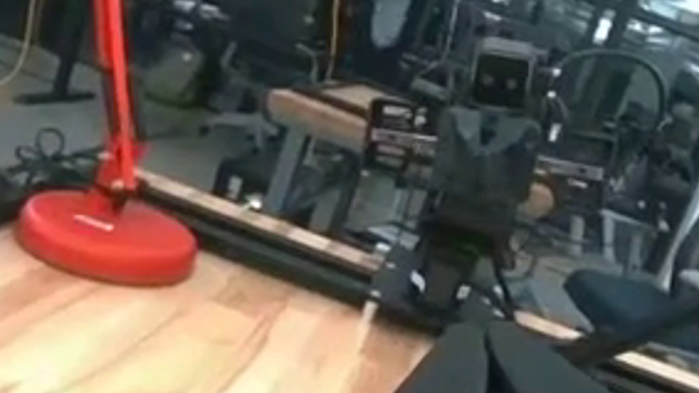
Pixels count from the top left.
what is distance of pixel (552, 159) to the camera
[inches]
Depth: 23.0 inches.
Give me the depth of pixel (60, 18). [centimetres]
Maybe 490.2 centimetres.
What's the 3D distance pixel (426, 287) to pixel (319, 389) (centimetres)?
Looks like 20.5 centimetres.
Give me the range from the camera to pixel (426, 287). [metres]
I'd estimate 0.751 metres.
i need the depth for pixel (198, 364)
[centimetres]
About 55.9 centimetres.
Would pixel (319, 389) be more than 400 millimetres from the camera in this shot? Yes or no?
yes
